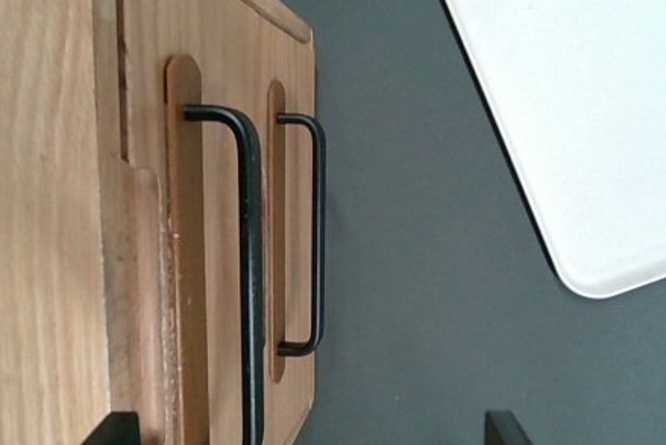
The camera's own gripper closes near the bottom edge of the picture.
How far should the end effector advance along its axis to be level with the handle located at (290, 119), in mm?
252 millimeters.
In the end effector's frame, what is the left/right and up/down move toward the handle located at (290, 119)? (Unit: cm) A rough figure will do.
Left 3 centimeters / up 9 centimeters.
